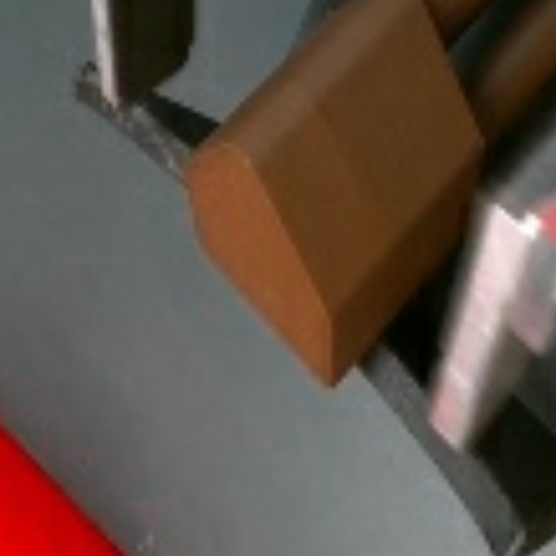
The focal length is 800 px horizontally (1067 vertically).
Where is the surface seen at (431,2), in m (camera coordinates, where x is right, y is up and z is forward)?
(0.028, 0.037, 0.151)

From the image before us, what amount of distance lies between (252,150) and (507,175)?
4.2 cm

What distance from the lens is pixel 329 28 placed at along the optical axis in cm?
14.5

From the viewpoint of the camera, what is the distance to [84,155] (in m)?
0.282

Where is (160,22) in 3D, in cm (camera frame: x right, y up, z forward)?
(-2.3, 3.7, 15.9)

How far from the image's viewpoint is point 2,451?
0.282 metres

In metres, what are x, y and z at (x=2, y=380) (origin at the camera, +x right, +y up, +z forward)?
(-0.105, -0.029, 0.298)

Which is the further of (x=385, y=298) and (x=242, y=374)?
(x=242, y=374)

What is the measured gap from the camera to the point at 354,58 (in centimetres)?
13.9

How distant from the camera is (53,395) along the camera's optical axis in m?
0.284

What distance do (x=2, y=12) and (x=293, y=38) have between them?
133mm

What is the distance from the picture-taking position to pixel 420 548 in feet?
0.687

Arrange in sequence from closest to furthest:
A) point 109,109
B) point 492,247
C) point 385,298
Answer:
point 492,247 < point 385,298 < point 109,109

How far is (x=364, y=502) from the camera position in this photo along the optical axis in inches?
8.59

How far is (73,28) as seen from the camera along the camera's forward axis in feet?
0.948

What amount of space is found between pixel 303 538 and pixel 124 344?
0.081m

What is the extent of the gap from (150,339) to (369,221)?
13.7 centimetres

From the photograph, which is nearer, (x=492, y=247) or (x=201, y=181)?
(x=492, y=247)

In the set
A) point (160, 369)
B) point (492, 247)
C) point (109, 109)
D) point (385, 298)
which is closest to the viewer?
point (492, 247)

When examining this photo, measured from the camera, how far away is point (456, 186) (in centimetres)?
14.8

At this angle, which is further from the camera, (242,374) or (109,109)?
(242,374)

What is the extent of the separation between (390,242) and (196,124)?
0.072 metres

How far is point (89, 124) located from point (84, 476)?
9.3 centimetres
